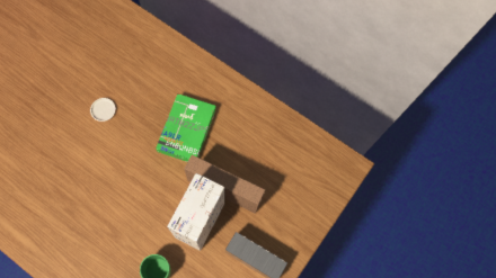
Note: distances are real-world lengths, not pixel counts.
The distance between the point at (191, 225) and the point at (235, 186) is 12.2 centimetres.
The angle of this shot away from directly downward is 18 degrees.
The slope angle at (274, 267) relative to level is 0 degrees.
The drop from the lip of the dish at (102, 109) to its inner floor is 0.6 centimetres.
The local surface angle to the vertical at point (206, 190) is 90 degrees.
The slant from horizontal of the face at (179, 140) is 0 degrees.
